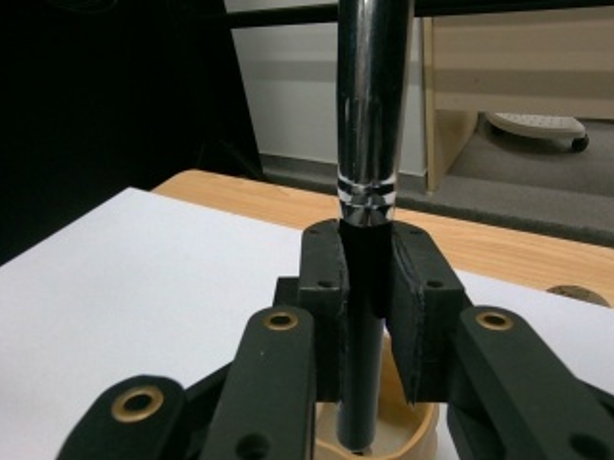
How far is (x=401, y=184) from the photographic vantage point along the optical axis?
157.1 cm

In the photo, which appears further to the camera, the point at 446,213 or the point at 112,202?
the point at 446,213

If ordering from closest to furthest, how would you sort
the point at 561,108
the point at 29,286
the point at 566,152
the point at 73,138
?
the point at 29,286, the point at 73,138, the point at 561,108, the point at 566,152

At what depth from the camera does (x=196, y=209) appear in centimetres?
50.7

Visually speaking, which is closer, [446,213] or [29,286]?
[29,286]

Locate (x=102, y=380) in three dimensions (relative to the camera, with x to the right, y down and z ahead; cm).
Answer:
(-15.5, 11.4, 32.1)

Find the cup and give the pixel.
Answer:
(380, 436)

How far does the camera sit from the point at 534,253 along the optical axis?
1.211ft

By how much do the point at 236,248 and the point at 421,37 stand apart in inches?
43.89

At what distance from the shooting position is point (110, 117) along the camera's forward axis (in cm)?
115.5

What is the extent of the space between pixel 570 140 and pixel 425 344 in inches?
74.59

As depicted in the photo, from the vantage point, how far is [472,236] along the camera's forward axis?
404 mm

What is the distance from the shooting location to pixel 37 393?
1.053ft

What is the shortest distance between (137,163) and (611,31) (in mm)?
1337

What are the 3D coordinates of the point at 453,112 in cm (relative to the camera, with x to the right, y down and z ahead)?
(55.6, -44.6, 154.8)

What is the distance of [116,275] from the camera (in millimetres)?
427

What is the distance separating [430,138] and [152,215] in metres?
1.14

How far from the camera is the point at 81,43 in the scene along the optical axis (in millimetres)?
1041
